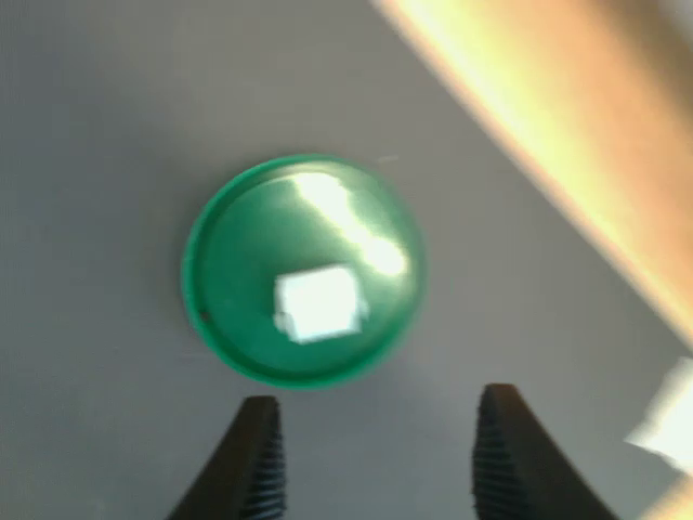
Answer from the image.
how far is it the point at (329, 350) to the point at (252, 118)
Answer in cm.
9.4
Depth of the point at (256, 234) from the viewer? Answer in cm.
24.9
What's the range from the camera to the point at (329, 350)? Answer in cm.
26.1
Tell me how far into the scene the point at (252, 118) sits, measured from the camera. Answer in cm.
24.0
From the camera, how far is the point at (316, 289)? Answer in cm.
24.4
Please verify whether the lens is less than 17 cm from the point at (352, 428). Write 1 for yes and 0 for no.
0
